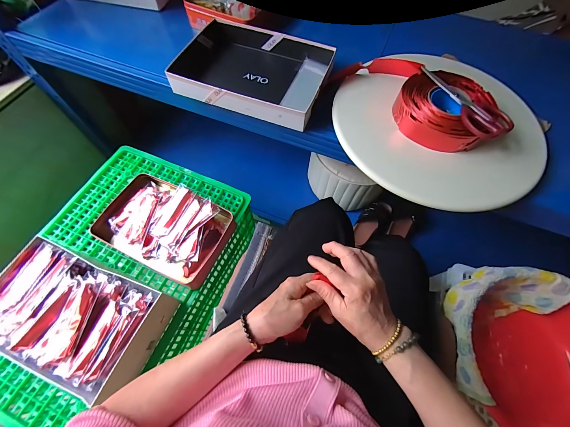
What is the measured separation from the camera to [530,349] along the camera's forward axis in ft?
1.80

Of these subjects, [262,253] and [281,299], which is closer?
[281,299]

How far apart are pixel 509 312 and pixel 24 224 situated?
1.61 metres

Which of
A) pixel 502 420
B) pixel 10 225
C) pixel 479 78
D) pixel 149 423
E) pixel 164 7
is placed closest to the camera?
pixel 149 423

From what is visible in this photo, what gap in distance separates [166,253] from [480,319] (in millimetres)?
763

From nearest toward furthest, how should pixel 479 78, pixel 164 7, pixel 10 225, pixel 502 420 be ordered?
pixel 502 420
pixel 479 78
pixel 164 7
pixel 10 225

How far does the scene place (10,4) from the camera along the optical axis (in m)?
0.77

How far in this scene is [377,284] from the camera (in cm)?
31.1

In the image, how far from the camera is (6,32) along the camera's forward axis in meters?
0.64

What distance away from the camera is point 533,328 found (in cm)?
56.7

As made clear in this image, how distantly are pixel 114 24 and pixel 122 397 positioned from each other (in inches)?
36.25

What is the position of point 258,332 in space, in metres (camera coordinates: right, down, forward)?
(-0.031, 0.140, 0.299)

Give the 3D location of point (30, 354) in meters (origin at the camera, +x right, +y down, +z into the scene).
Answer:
(-0.458, 0.254, 0.458)

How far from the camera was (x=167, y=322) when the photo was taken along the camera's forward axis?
0.56 metres

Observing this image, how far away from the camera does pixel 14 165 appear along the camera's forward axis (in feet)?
2.87

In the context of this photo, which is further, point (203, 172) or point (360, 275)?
point (203, 172)

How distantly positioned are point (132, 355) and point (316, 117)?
59.8 centimetres

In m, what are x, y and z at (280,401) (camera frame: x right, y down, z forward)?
(-0.005, 0.199, 0.269)

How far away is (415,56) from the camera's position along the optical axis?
634 mm

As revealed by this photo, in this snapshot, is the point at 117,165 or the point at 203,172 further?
the point at 203,172

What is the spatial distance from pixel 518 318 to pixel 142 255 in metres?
0.89

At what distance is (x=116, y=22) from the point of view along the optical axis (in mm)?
726

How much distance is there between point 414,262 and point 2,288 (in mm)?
843
